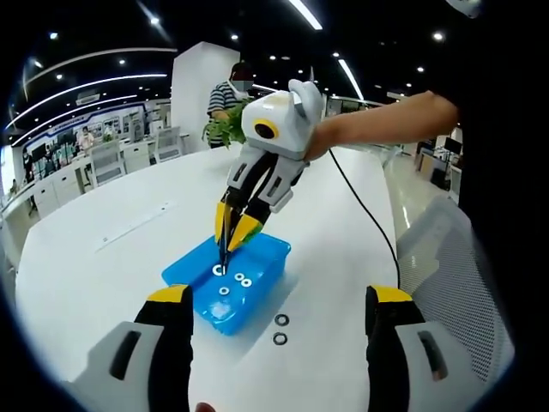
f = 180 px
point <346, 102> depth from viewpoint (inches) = 206.0
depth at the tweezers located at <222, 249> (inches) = 7.9
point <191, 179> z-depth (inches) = 26.1
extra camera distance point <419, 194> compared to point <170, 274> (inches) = 109.5
